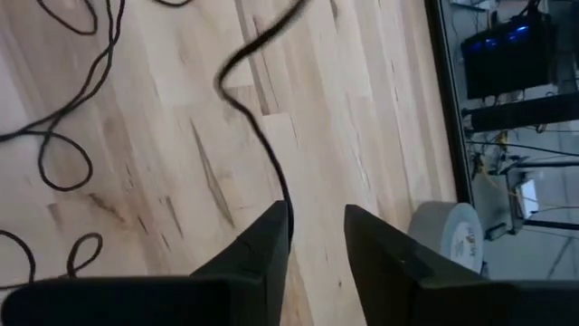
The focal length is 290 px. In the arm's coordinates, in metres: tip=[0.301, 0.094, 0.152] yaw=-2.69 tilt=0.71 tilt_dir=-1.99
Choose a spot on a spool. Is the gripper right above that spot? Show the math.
Spool: pixel (445, 229)
Where the gripper would land: (196, 198)
Gap right in the image ≈ 0.325 m
Gap up in the image ≈ -0.047 m
Image right, in the arm's axes = (cos(yaw), sin(yaw)) = (cos(-2.69), sin(-2.69)) = (-0.900, -0.436)
Image up, in the arm's axes = (-sin(yaw), cos(yaw)) = (0.436, -0.900)
Move = gap right * image right + gap up * image up = 0.325 * (-0.900, -0.436) + (-0.047) * (0.436, -0.900) = (-0.313, -0.099) m
Target = tip + move = (0.301, 0.094) + (-0.313, -0.099) = (-0.012, -0.005) m
Distance to move = sqrt((-0.313)^2 + (-0.099)^2) = 0.328 m
Lined up (within 0.02 m)? 0.328 >= 0.02, so no
